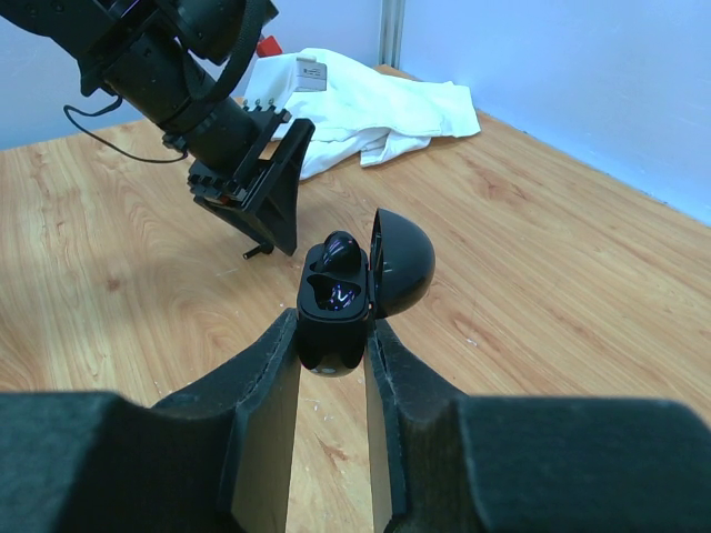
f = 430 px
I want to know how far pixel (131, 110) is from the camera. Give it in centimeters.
66.6 centimeters.
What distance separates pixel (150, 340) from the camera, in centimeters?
Its depth is about 36.0 centimeters.
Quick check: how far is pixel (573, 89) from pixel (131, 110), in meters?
Around 0.657 meters, point to point.
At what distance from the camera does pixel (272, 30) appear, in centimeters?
Pixel (272, 30) sits about 72.2 centimeters away.
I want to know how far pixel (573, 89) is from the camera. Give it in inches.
It's 23.7 inches away.
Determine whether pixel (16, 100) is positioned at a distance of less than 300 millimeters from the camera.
Nope
